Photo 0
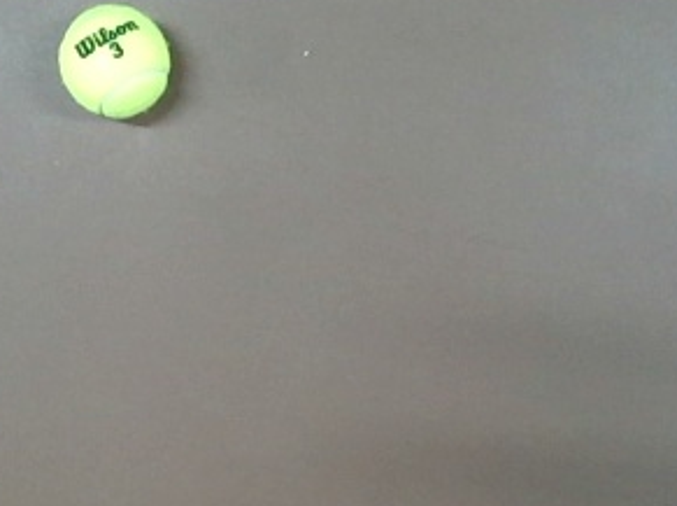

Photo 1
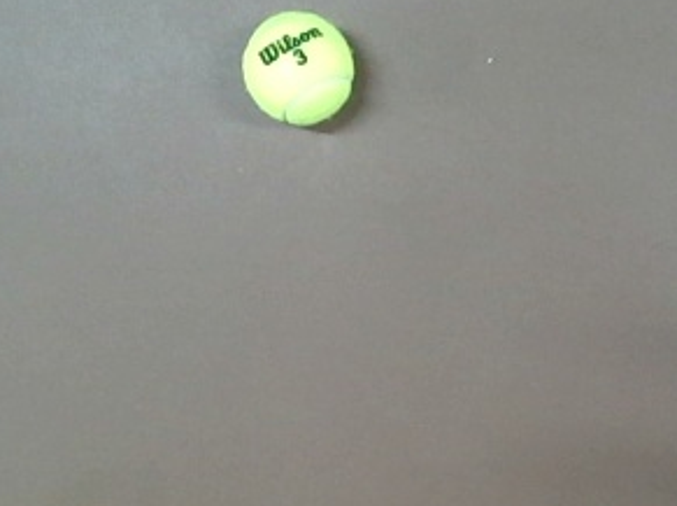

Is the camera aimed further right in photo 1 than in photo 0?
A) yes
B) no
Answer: B
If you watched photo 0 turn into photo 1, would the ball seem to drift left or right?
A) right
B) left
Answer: A
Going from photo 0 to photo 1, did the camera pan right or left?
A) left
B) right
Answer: A
